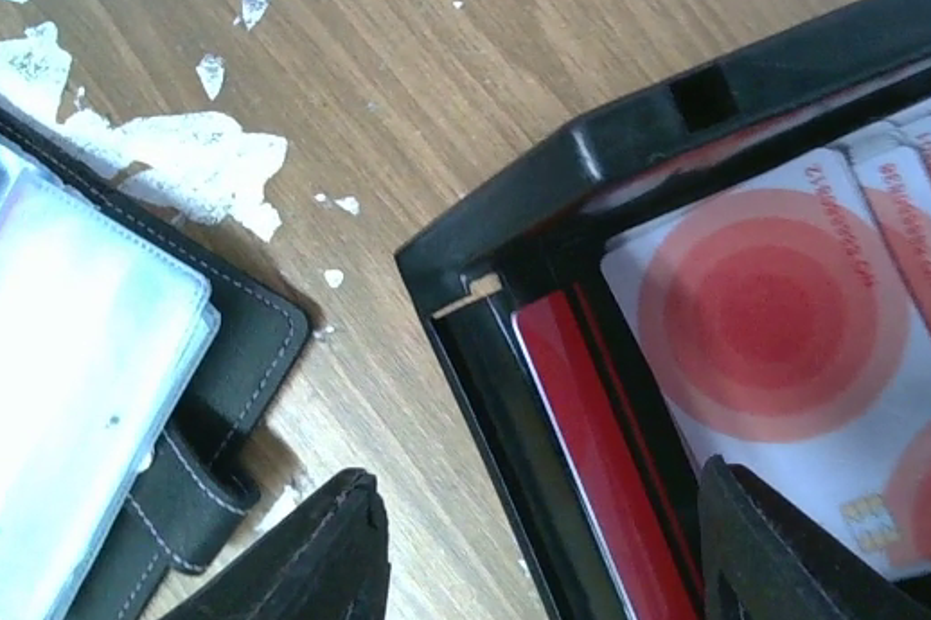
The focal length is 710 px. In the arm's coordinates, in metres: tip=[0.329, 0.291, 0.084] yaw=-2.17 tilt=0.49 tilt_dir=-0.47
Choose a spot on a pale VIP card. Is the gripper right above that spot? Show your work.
Pale VIP card: pixel (791, 351)
Where the gripper would land: (552, 461)
Error right in the image ~ 0.049 m
Error up in the image ~ 0.015 m
Image right, in the arm's axes = (cos(yaw), sin(yaw)) = (cos(-2.17), sin(-2.17)) = (-0.564, -0.826)
Image up, in the arm's axes = (-sin(yaw), cos(yaw)) = (0.826, -0.564)
Move = error right * image right + error up * image up = 0.049 * (-0.564, -0.826) + 0.015 * (0.826, -0.564) = (-0.015, -0.049) m
Goal = tip + move = (0.329, 0.291) + (-0.015, -0.049) = (0.314, 0.242) m
Distance to move = sqrt((-0.015)**2 + (-0.049)**2) = 0.051 m
Lined up (within 0.02 m)? 0.051 >= 0.02, so no
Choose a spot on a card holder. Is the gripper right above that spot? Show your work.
Card holder: pixel (191, 504)
Where the gripper would land: (552, 461)
Error right in the image ~ -0.083 m
Error up in the image ~ -0.019 m
Image right, in the arm's axes = (cos(yaw), sin(yaw)) = (cos(-2.17), sin(-2.17)) = (-0.564, -0.826)
Image up, in the arm's axes = (-sin(yaw), cos(yaw)) = (0.826, -0.564)
Move = error right * image right + error up * image up = -0.083 * (-0.564, -0.826) + (-0.019) * (0.826, -0.564) = (0.031, 0.079) m
Goal = tip + move = (0.329, 0.291) + (0.031, 0.079) = (0.360, 0.370) m
Distance to move = sqrt(0.031**2 + 0.079**2) = 0.085 m
Lined up (within 0.02 m)? 0.085 >= 0.02, so no
